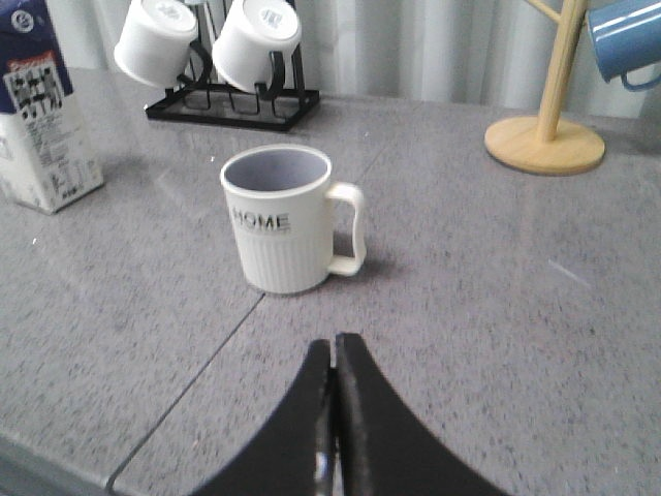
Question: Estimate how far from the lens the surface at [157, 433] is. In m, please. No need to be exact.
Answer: 0.31

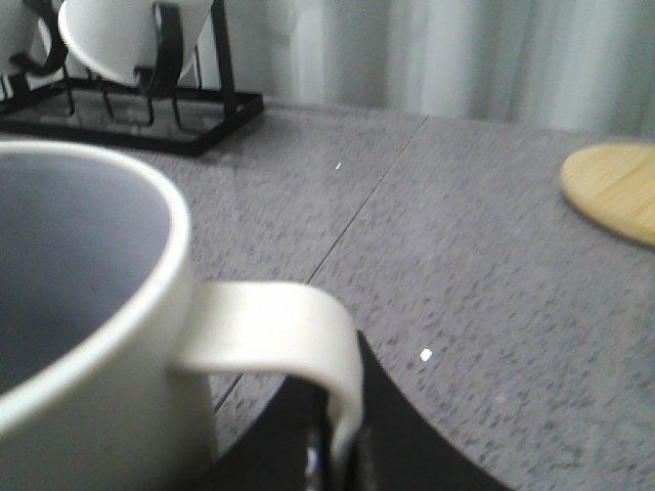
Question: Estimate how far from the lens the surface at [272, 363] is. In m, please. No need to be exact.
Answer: 0.07

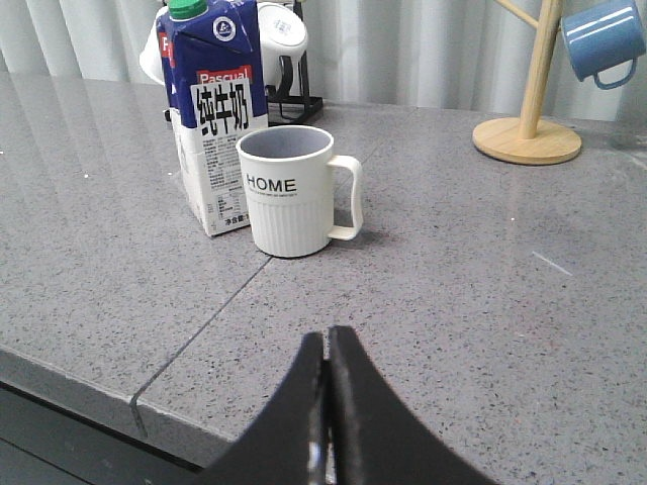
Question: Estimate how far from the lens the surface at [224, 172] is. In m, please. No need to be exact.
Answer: 0.45

